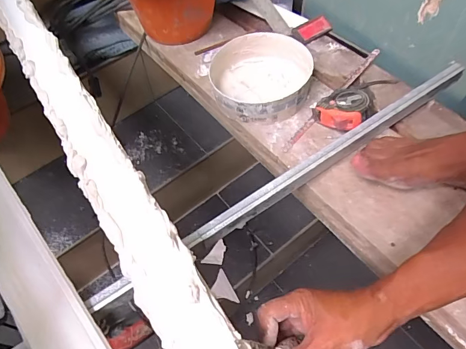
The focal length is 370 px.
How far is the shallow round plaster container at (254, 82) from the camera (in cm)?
67.2
